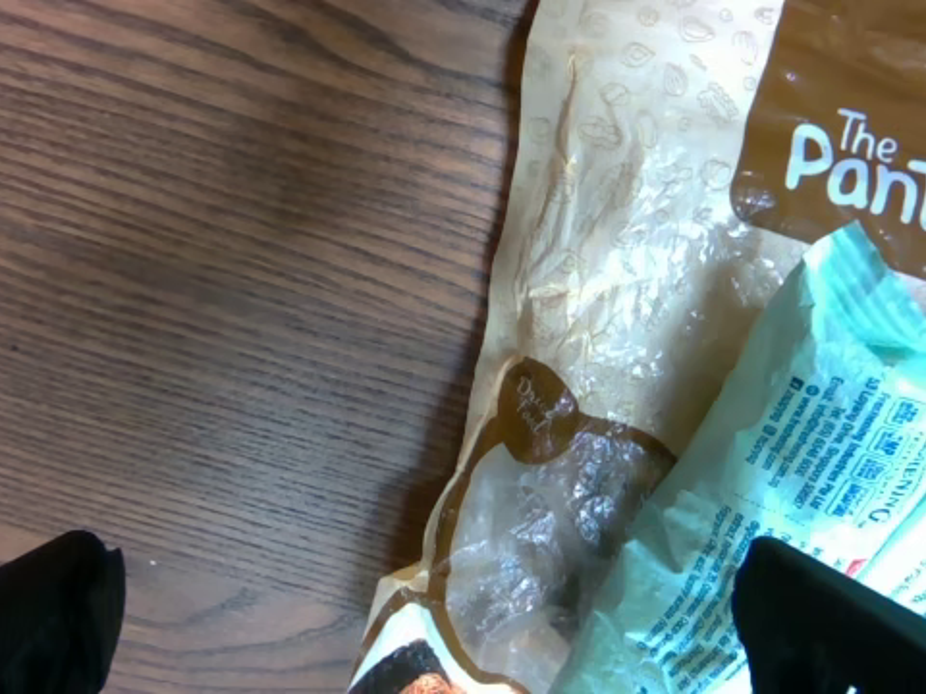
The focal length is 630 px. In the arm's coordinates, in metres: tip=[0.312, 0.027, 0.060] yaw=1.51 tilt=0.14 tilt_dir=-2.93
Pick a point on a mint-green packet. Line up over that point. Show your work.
Mint-green packet: at (865, 417)
Going straight down, the gripper lands at: (417, 395)
Offset right in the picture ≈ 0.066 m
Offset up in the picture ≈ 0.025 m (measured in the arm's xy plane; from this camera angle, the point appears below the landing spot)
Picture right, in the arm's axes = (cos(yaw), sin(yaw)) = (cos(1.51), sin(1.51)) = (0.061, 0.998)
Picture up, in the arm's axes = (-sin(yaw), cos(yaw)) = (-0.998, 0.061)
Move = offset right × picture right + offset up × picture up = 0.066 × (0.061, 0.998) + 0.025 × (-0.998, 0.061) = (-0.021, 0.067) m
Goal = tip + move = (0.312, 0.027) + (-0.021, 0.067) = (0.291, 0.094) m
Distance to move = √((-0.021)² + 0.067²) = 0.070 m
Already lined up (within 0.02 m)? 0.070 ≥ 0.02, so no
